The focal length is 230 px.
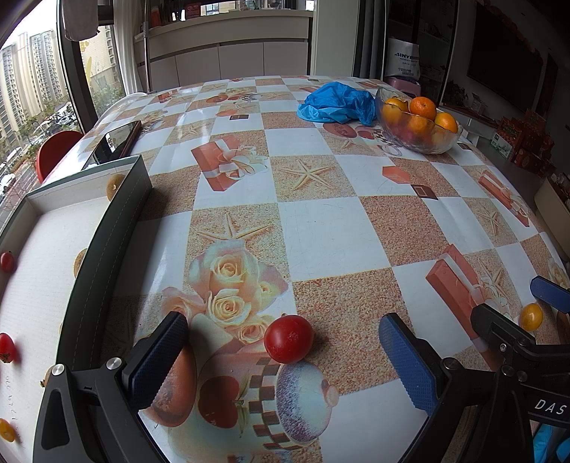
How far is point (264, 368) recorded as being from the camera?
9.7cm

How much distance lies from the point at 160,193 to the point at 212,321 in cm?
13.1

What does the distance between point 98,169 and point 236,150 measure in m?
0.144

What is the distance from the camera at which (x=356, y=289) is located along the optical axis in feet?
0.413

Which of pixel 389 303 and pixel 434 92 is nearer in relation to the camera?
pixel 389 303

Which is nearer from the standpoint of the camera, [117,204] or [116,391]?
[116,391]

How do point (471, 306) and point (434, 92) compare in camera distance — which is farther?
point (434, 92)

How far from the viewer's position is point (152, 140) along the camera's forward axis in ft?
0.863

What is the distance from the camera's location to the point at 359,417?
0.079m

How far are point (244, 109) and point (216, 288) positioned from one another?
29.4 cm

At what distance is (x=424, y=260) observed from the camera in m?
0.139

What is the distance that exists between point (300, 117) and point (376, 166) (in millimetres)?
135

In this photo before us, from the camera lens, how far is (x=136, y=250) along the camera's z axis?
5.55 inches

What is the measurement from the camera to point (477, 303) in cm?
11.5

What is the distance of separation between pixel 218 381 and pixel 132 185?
15.2 cm

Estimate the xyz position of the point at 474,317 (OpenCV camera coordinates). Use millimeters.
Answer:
(123, 53, 104)

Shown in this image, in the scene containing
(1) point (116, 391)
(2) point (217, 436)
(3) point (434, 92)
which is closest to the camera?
(1) point (116, 391)

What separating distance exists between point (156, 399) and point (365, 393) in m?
0.105

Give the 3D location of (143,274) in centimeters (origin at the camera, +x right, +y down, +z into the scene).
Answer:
(-9.2, 2.6, 12.9)

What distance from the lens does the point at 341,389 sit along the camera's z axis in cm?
8.9

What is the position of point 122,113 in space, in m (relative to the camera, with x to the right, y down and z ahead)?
(-0.369, -0.281, 0.386)

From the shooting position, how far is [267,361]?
0.099m

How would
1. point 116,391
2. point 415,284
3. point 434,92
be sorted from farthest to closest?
1. point 434,92
2. point 415,284
3. point 116,391
